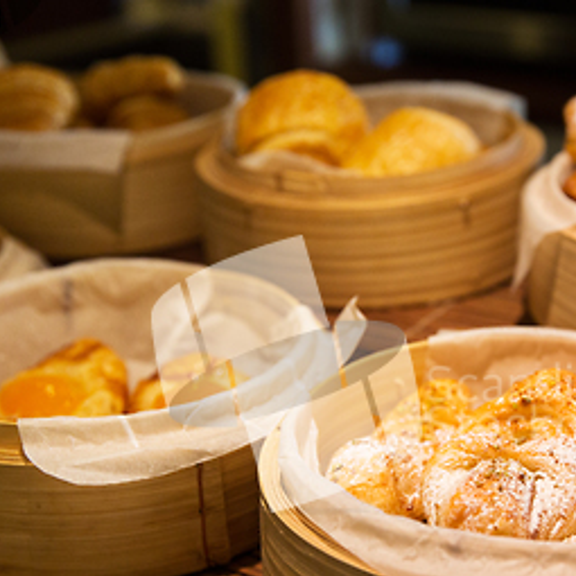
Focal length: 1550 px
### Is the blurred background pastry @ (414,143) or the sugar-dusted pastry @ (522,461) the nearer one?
the sugar-dusted pastry

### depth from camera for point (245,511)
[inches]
28.1 in

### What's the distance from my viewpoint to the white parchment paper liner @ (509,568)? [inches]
22.6 in

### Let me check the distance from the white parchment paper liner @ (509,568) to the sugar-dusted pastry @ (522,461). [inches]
2.9 in

